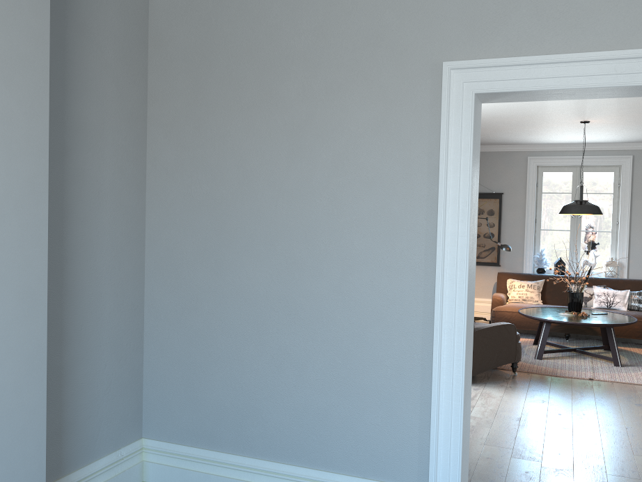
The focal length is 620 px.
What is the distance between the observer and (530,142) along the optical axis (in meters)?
9.03

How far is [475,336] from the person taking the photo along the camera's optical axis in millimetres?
5854

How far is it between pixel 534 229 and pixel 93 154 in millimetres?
7779

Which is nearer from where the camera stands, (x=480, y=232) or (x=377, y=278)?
(x=377, y=278)

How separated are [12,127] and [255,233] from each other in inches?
46.7

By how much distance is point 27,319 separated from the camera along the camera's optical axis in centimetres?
220

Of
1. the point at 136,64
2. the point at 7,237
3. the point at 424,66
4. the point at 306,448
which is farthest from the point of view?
the point at 136,64

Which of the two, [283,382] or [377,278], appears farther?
[283,382]

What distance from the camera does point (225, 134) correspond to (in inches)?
119

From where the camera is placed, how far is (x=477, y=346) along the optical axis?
5863mm

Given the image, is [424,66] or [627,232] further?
[627,232]

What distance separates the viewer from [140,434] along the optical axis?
10.6 ft

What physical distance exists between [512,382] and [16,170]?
5059mm

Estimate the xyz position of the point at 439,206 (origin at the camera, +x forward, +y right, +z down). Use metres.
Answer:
(2.60, 0.50, -0.15)

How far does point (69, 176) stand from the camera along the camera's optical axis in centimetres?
273

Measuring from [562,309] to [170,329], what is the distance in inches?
230

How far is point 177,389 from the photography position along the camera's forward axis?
3.17 meters

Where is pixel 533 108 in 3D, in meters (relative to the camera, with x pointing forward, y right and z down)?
(6.39, 2.21, -1.38)

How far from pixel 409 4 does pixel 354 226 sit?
3.26 ft

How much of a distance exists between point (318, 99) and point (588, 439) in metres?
3.23

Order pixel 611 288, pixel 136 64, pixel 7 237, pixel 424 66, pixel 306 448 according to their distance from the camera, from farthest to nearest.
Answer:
pixel 611 288 → pixel 136 64 → pixel 306 448 → pixel 424 66 → pixel 7 237

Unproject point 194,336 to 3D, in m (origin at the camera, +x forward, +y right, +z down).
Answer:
(3.12, -0.64, 0.48)

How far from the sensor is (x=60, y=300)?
270 centimetres
